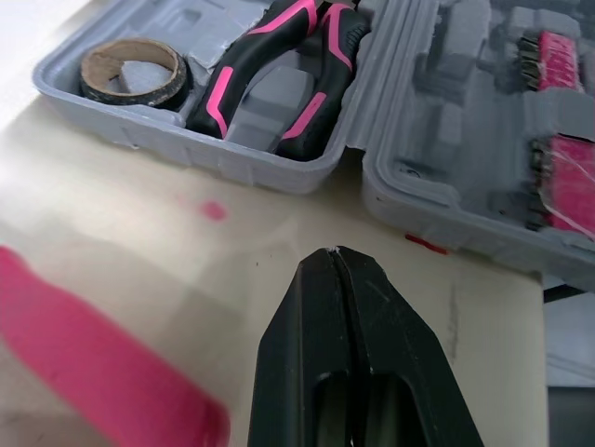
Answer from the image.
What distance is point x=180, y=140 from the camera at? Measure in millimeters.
About 127 millimeters
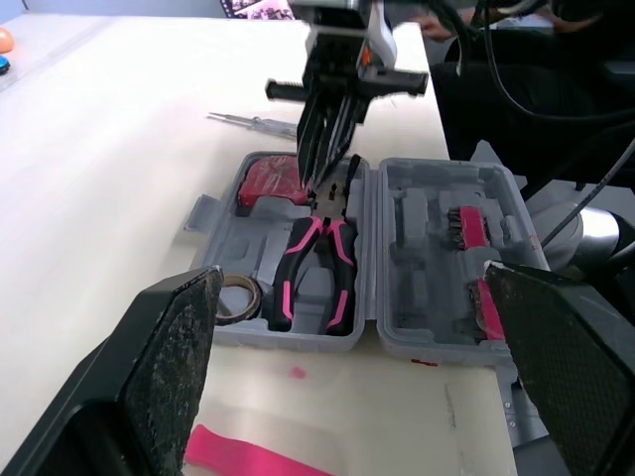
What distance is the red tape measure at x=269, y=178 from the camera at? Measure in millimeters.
About 348 millimeters
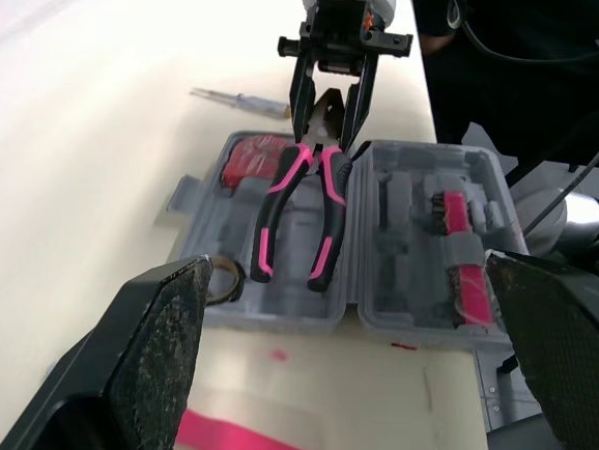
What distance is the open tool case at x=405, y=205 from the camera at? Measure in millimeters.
About 320 millimeters
